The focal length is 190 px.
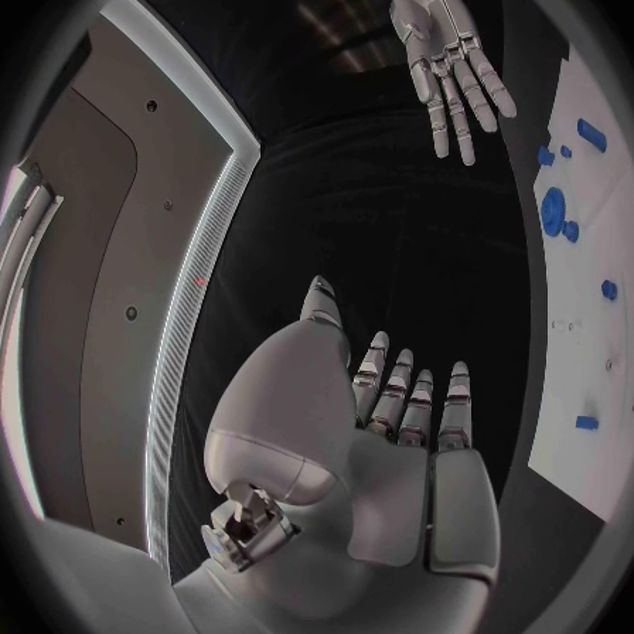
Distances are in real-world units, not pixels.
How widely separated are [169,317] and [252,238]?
0.686 metres

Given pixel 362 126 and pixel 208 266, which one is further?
pixel 208 266

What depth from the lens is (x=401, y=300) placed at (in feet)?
1.522

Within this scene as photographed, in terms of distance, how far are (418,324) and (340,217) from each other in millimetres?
402

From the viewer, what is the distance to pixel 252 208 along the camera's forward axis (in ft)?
3.422

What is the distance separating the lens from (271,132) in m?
1.130

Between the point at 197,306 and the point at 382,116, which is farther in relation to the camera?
the point at 197,306

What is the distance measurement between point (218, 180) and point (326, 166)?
2.647 ft

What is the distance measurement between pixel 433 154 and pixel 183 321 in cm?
142.4

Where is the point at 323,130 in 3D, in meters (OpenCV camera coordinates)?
(0.025, -0.814, 0.878)

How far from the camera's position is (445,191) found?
447 mm

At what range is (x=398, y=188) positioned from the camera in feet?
1.774

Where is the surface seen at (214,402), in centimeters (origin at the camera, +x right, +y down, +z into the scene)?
(-48.5, 32.1, 81.6)

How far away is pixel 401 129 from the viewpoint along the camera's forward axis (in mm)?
593

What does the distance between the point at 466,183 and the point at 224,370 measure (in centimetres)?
107.1

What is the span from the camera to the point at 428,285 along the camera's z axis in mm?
430

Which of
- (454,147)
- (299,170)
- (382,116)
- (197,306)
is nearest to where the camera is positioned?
(454,147)

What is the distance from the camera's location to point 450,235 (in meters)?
0.417

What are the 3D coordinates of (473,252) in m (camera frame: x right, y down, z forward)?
(0.383, -0.128, 0.374)

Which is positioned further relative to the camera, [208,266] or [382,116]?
[208,266]

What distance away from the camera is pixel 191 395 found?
955 millimetres

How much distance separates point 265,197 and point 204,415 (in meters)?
0.977

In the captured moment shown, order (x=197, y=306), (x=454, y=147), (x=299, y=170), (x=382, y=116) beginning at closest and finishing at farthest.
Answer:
(x=454, y=147) → (x=382, y=116) → (x=299, y=170) → (x=197, y=306)
